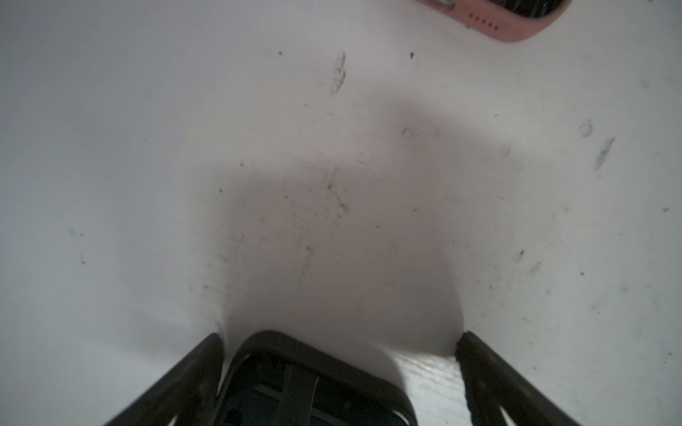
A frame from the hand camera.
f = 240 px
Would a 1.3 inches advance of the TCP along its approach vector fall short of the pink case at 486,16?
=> no
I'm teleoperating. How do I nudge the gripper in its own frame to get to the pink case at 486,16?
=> right 0.042 meters / up 0.102 meters / forward 0.021 meters
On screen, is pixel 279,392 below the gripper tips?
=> yes
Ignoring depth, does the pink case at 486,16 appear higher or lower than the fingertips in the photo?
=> higher
